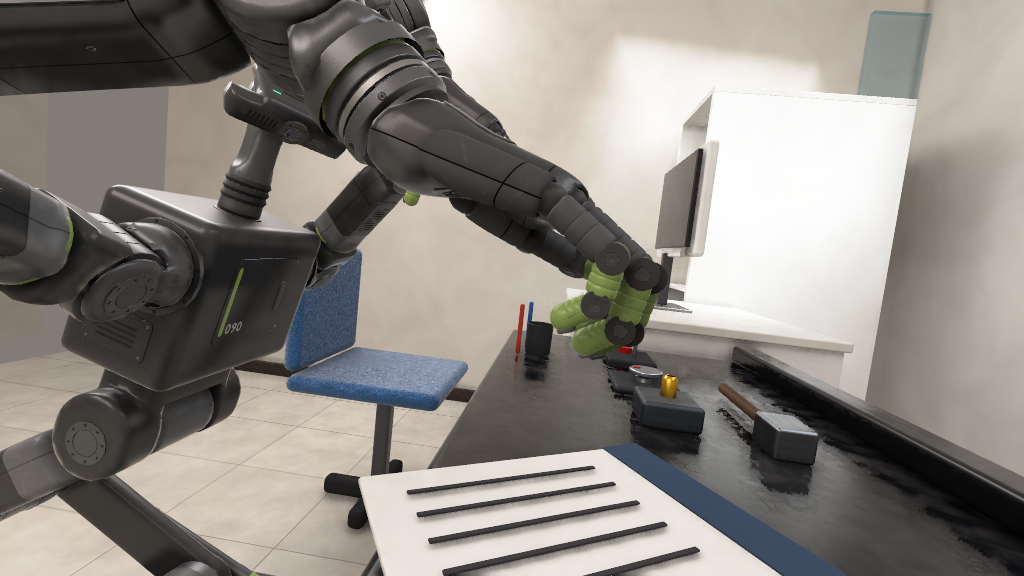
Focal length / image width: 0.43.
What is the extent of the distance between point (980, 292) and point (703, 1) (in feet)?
7.003

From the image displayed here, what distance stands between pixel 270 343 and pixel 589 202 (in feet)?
2.604

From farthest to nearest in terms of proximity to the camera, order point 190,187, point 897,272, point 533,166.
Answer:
point 190,187
point 897,272
point 533,166

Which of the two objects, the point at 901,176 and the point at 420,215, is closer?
the point at 901,176

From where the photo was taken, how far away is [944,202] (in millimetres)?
2401

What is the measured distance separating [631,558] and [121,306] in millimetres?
594

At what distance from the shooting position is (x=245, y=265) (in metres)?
0.674

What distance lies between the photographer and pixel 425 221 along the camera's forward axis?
120.82 inches

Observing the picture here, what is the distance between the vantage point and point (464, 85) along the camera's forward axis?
2.980 m

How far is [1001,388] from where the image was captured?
78.26 inches

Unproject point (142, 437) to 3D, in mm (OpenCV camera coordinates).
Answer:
(-543, 220, 678)

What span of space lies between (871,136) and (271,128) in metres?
2.549

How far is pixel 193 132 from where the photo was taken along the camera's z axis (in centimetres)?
319.3

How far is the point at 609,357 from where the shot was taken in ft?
3.826

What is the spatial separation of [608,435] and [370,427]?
2108 mm

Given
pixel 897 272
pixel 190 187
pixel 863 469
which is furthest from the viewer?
pixel 190 187

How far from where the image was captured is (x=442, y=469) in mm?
524

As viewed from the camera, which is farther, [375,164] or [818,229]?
[818,229]

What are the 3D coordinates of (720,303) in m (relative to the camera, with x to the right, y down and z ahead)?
(1.025, 0.076, 2.265)

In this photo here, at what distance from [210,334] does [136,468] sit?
176.1 cm

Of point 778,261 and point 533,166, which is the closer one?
point 533,166

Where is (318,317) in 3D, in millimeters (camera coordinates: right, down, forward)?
(-710, 108, 1691)

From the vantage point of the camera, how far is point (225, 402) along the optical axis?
2.780 ft
